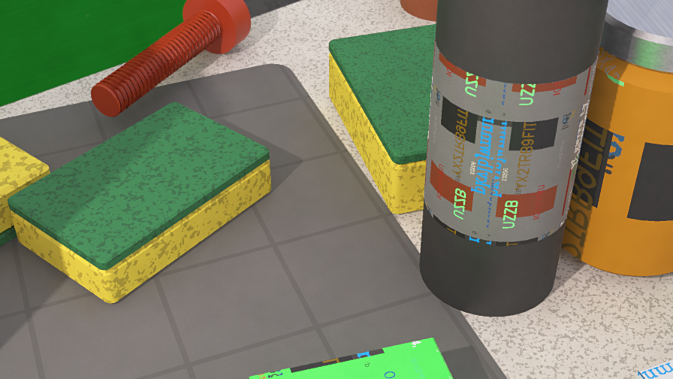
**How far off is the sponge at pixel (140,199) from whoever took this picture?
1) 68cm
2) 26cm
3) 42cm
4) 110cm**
3)

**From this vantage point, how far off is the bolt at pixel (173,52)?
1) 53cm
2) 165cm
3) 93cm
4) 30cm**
1)

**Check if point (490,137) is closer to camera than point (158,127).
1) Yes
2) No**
1)

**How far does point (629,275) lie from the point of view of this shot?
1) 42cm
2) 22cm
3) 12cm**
1)

